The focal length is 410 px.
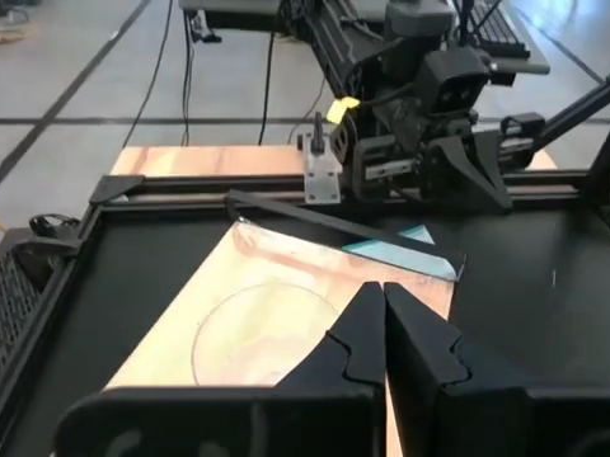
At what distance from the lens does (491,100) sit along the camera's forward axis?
2404mm

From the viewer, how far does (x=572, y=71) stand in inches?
106.45

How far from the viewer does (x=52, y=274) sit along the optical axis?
0.51m

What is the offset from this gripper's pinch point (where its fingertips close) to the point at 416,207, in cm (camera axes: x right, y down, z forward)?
(14.5, -5.1, 49.0)

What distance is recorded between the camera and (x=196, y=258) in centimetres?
54.5

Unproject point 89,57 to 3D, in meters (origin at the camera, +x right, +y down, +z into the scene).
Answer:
(-1.491, -1.191, 3.018)

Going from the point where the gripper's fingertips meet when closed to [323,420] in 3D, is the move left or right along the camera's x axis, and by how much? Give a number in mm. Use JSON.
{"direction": "left", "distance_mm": 19}

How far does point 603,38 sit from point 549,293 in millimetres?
3746

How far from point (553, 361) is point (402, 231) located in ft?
0.79

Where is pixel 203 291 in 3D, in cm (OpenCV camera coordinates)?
(-7.8, 4.9, 32.8)

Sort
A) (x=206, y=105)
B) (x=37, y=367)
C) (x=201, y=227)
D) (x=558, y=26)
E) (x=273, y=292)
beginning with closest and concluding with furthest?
1. (x=273, y=292)
2. (x=37, y=367)
3. (x=201, y=227)
4. (x=206, y=105)
5. (x=558, y=26)

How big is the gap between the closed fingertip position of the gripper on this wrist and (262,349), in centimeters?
20.2

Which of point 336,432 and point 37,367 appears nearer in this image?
point 336,432

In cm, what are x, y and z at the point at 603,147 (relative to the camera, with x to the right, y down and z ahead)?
(43.1, -11.7, 55.3)

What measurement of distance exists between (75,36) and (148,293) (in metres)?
3.55

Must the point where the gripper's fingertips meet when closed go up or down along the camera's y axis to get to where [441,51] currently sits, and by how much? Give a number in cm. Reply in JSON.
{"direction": "up", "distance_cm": 17.1}

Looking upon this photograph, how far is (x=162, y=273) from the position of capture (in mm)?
527

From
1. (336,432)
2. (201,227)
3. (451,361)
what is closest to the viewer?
(336,432)

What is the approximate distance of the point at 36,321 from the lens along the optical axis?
1.519 ft

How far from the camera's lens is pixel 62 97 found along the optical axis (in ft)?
8.57

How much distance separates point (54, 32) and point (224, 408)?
413.3 cm

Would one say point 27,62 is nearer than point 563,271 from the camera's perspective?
No

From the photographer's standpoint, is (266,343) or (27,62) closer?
(266,343)

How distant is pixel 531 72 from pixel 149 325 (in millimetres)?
868

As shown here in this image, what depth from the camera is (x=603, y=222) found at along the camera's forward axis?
1.868 feet

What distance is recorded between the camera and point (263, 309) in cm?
31.5

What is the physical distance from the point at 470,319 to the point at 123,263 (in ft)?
1.42
